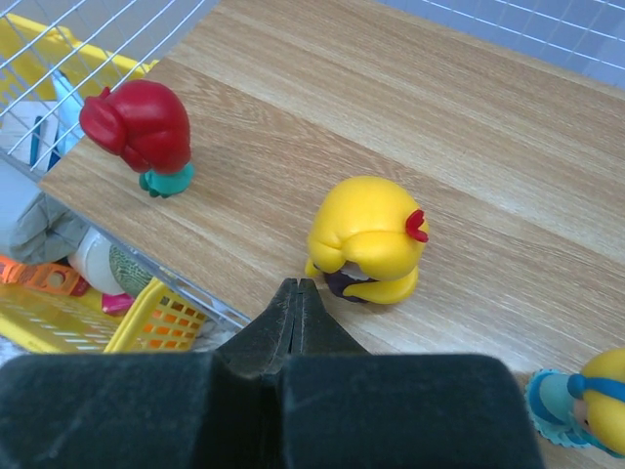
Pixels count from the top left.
Query: need width of the yellow-haired plastic figurine at <367, 238>
Result: The yellow-haired plastic figurine at <367, 238>: about 3.5 cm.
